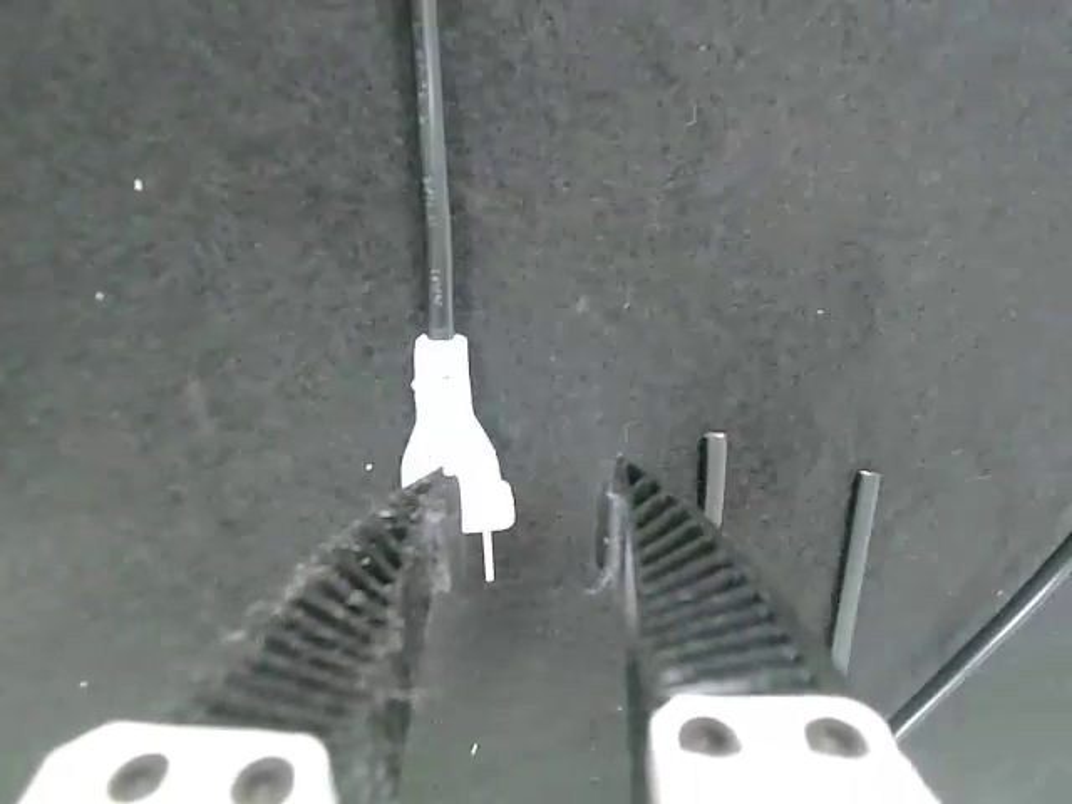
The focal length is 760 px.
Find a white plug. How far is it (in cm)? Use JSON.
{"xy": [448, 439], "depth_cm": 15.5}
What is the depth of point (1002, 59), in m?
0.16
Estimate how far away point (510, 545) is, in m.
0.17
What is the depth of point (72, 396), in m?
0.14
